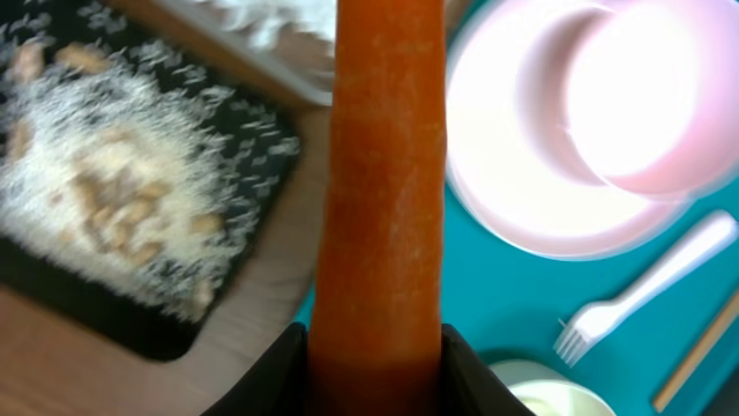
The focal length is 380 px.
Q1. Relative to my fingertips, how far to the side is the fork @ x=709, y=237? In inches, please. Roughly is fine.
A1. right by 10

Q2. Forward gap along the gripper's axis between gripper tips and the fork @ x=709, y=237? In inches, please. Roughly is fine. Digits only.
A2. 6

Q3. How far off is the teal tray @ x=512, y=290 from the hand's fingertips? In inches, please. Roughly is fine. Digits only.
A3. 8

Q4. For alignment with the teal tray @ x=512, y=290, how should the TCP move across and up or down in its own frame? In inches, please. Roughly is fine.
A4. right by 4 and down by 4

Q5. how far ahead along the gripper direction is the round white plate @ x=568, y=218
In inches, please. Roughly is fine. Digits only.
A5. 7

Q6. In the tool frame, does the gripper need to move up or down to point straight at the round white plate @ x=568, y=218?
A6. down

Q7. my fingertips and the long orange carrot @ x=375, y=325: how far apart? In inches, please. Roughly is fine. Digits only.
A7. 1

